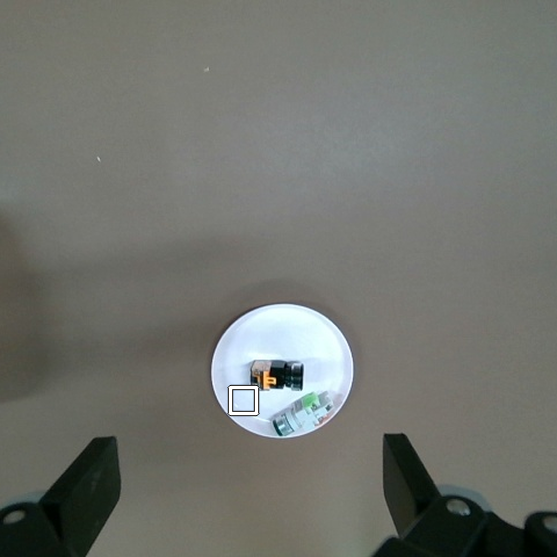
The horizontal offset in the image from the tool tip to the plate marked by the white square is 0.03 m to the left.
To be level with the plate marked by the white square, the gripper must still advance 0.42 m.
